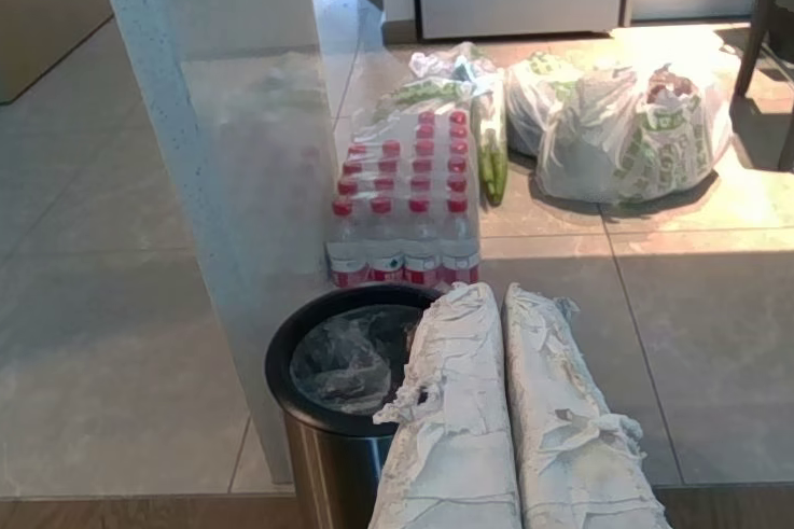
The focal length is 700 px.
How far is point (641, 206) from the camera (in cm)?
147.0
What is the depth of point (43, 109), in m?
2.03
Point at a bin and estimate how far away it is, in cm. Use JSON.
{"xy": [340, 443], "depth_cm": 59.8}
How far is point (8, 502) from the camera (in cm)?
96.2
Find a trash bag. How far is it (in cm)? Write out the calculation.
Position in the image: (637, 134)
Edge pixels: (545, 132), (729, 137)
Apparent span = sqrt((729 - 545)^2 + (137 - 132)^2) = 184 px
Actual span ≈ 37.8 cm
Distance from the camera = focal length * actual span / apparent span = 700 * 37.8 / 184 = 143.8 cm
